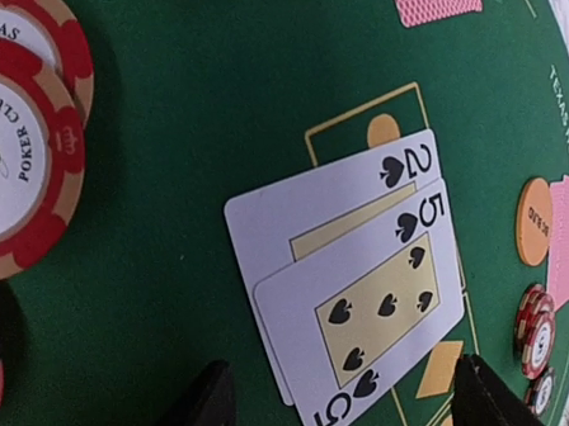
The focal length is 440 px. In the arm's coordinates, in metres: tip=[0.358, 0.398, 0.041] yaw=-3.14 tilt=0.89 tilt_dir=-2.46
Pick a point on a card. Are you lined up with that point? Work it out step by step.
Card: pixel (353, 316)
Going straight down, the gripper lands at: (284, 355)
Gap right in the picture ≈ 0.027 m
Gap up in the picture ≈ 0.006 m
Picture right, in the arm's axes = (cos(yaw), sin(yaw)) = (cos(-3.14), sin(-3.14)) = (-1.000, -0.002)
Picture up, in the arm's axes = (-sin(yaw), cos(yaw)) = (0.002, -1.000)
Move = gap right × picture right + gap up × picture up = 0.027 × (-1.000, -0.002) + 0.006 × (0.002, -1.000) = (-0.027, -0.006) m
Target = tip + move = (0.358, 0.398) + (-0.027, -0.006) = (0.331, 0.392) m
Distance to move = √((-0.027)² + (-0.006)²) = 0.028 m
Lined up (within 0.02 m)? 0.028 ≥ 0.02, so no
